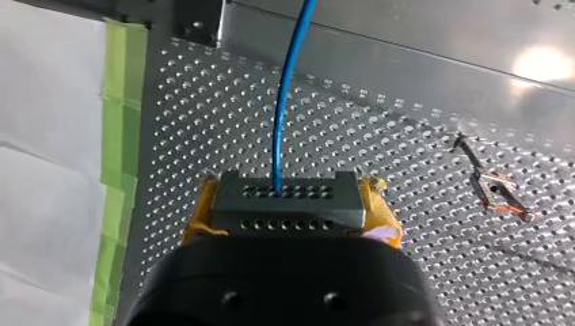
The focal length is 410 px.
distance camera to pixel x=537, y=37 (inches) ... 16.1
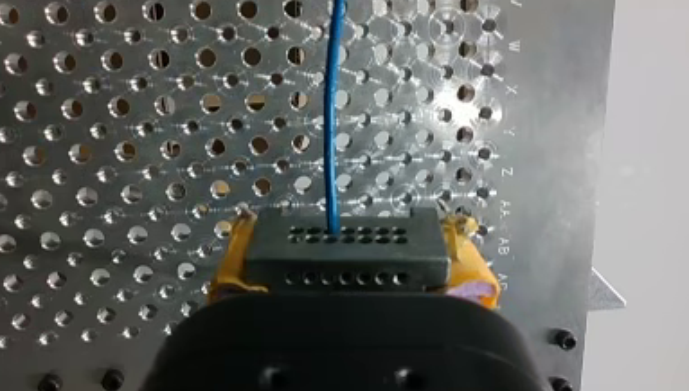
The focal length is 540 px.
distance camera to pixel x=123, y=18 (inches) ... 9.7
